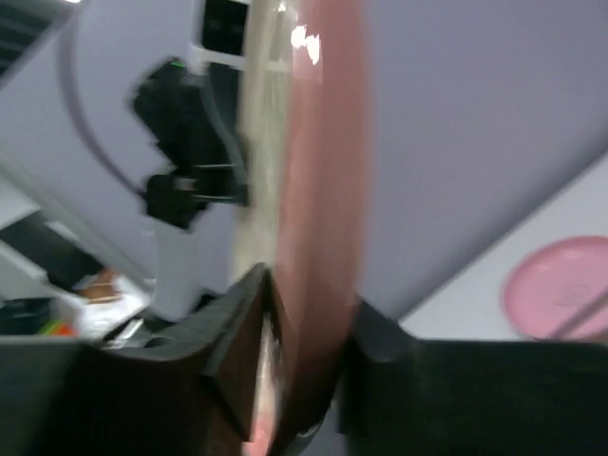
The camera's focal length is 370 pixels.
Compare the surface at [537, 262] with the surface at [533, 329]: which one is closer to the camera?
The surface at [533, 329].
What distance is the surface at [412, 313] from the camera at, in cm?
Around 79 cm.
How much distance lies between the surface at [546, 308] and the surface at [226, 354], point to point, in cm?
Around 63 cm.
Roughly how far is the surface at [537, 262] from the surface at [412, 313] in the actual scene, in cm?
Around 26 cm.
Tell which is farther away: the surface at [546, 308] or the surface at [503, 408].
The surface at [546, 308].
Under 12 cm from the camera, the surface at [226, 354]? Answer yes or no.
Yes.
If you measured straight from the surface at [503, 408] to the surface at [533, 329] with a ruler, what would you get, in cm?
Around 62 cm.
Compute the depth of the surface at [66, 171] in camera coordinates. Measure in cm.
Around 70 cm.
